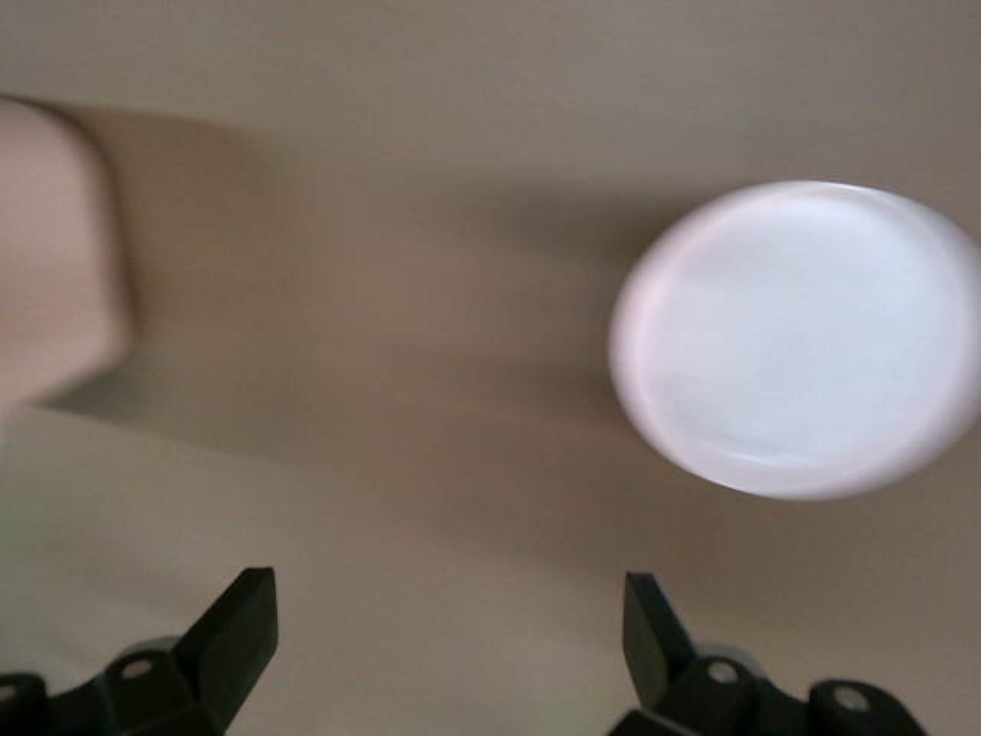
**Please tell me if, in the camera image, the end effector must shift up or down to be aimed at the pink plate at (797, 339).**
up

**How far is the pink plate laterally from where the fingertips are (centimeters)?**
19.1 right

